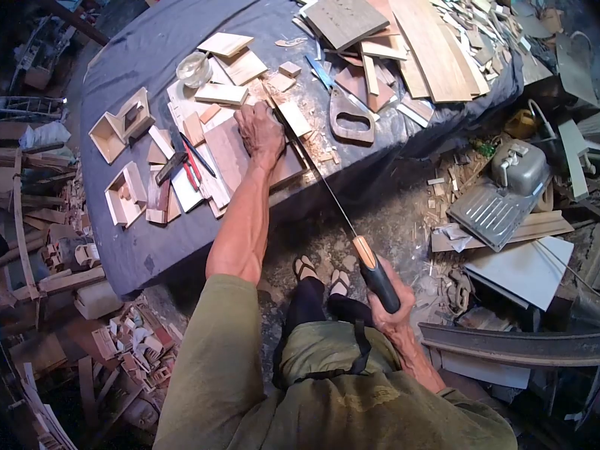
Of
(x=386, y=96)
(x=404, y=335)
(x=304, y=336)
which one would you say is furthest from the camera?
(x=304, y=336)

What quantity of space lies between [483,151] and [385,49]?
124.1cm

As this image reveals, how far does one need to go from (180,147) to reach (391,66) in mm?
562

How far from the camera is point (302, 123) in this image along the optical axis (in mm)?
440

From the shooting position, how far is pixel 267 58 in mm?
491

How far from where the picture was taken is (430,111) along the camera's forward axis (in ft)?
1.52

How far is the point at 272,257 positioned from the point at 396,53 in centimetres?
116.8

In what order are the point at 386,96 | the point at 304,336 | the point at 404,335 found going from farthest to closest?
the point at 304,336 → the point at 386,96 → the point at 404,335

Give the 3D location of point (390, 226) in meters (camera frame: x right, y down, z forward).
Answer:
(0.512, 0.010, 1.227)

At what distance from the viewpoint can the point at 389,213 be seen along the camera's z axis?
1.22 meters

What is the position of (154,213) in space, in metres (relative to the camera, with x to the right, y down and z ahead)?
(-0.359, -0.027, 0.488)

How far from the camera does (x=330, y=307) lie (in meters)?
1.23

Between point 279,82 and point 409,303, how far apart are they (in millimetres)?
544

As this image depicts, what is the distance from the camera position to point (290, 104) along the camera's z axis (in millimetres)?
446

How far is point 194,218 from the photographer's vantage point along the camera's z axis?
501 millimetres

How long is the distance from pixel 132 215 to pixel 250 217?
456mm

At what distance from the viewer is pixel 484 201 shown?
40.73 inches

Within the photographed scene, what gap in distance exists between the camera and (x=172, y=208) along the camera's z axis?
50.5 cm

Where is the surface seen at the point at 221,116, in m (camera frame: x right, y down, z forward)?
(-0.182, -0.251, 0.468)

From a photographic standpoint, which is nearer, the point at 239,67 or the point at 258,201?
the point at 258,201

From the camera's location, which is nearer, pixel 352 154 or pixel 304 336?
pixel 352 154

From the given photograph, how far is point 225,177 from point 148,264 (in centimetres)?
33.5

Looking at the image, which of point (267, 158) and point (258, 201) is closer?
point (258, 201)
